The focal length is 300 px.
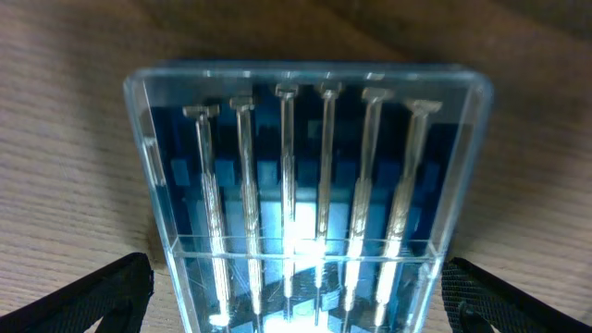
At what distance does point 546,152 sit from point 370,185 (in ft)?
0.162

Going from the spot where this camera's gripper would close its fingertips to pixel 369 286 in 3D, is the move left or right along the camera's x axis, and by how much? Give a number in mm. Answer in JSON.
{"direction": "right", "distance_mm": 22}

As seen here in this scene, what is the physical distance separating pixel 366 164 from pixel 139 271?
0.073 metres

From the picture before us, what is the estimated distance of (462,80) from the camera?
2.36 inches

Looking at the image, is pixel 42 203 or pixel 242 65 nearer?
pixel 242 65

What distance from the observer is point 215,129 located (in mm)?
68

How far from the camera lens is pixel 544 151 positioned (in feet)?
0.259

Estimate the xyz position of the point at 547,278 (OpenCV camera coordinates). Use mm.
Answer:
(84, 38, 100)

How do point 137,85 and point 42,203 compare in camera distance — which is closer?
point 137,85

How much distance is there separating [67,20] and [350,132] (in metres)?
0.068

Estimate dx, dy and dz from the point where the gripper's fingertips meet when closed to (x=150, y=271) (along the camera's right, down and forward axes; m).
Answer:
(-0.047, 0.000, 0.001)

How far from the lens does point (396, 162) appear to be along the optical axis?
0.071m

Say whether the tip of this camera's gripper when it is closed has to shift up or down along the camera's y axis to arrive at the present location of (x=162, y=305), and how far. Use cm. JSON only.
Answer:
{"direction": "down", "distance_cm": 1.7}

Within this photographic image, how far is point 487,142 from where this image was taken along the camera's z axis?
78mm

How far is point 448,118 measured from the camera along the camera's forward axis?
0.213 feet

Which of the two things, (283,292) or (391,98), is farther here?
(283,292)

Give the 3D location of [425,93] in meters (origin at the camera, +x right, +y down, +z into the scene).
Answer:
(0.027, -0.015, 0.062)

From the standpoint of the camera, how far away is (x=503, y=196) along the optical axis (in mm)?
86

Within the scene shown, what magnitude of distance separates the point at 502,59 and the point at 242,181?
0.067 m

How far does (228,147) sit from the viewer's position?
0.231 feet

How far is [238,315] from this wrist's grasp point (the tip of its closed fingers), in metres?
0.023

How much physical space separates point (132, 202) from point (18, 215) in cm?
3.8

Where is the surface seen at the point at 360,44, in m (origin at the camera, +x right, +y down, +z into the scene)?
(0.014, -0.028, 0.068)

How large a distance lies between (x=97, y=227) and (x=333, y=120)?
8.1cm

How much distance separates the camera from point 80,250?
3.85 inches
